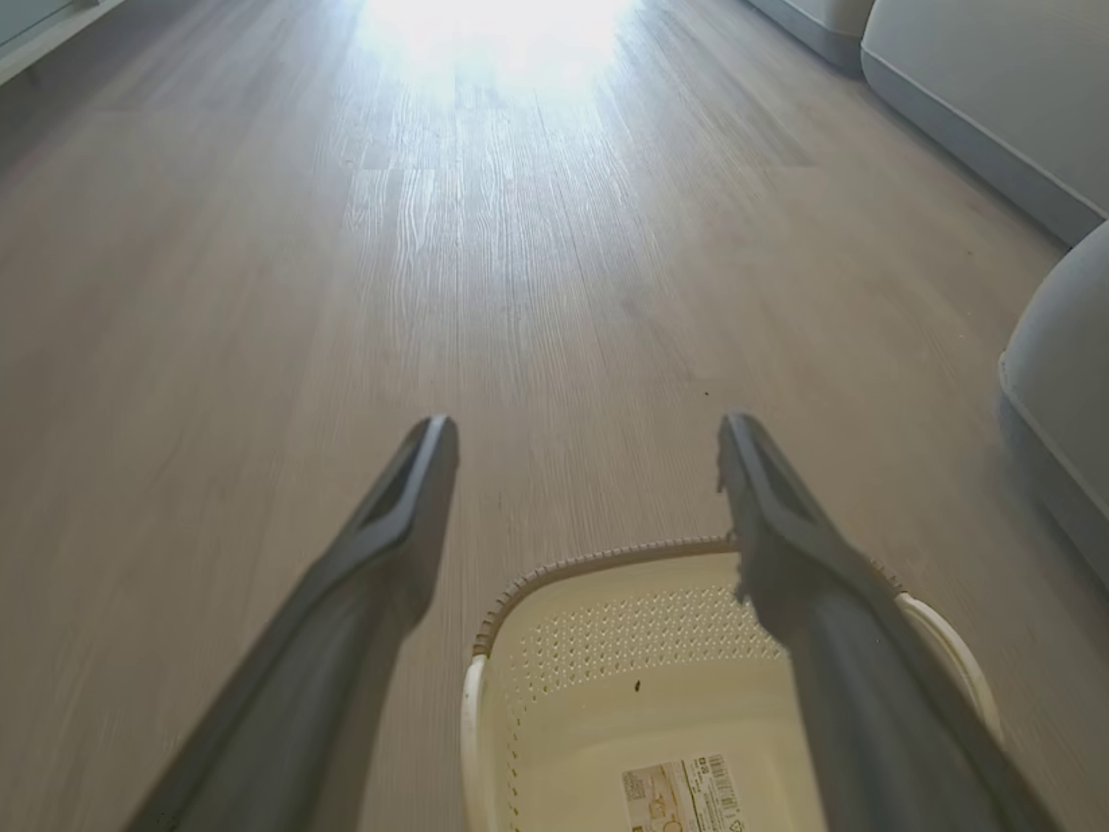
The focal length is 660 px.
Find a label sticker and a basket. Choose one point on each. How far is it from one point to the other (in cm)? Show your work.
Label sticker: pixel (681, 796), depth ~ 47.1 cm
Basket: pixel (633, 729), depth ~ 50.6 cm
Offset across the image ~ 4.5 cm
Depth offset = 50.6 - 47.1 = 3.5 cm
Total distance = sqrt(offset across the image**2 + depth offset**2) = sqrt(4.5**2 + 3.5**2) = 5.7 cm
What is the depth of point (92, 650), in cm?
54.1
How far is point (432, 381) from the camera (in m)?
0.81
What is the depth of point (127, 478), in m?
0.67
